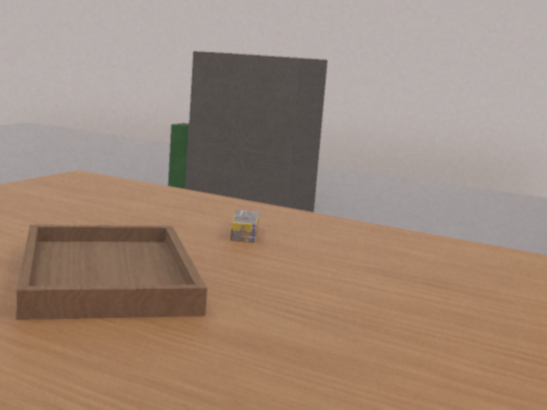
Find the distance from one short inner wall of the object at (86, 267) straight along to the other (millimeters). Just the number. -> 137
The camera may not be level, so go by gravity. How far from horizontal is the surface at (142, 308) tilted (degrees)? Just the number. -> 90
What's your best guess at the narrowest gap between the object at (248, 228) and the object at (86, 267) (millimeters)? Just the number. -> 58
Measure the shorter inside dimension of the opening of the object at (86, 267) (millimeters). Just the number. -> 101
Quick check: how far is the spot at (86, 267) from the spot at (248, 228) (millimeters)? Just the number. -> 165
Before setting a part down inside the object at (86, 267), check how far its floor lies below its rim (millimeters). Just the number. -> 12
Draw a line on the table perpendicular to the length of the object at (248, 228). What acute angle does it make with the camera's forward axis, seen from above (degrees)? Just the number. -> 88
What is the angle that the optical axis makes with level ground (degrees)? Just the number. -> 12
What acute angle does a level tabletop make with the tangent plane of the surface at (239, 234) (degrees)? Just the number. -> 90
